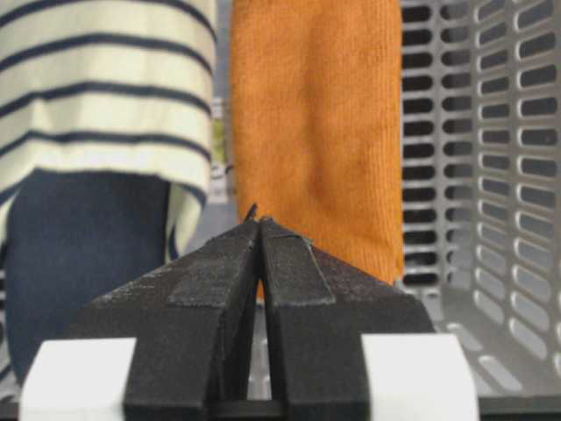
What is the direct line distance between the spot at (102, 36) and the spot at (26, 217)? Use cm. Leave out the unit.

9.7

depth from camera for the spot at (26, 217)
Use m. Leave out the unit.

0.251

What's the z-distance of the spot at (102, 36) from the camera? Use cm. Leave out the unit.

20.0

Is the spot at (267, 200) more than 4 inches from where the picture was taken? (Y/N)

Y.

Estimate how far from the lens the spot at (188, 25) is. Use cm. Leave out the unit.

21.5

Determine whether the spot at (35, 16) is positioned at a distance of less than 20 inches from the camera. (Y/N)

Y.

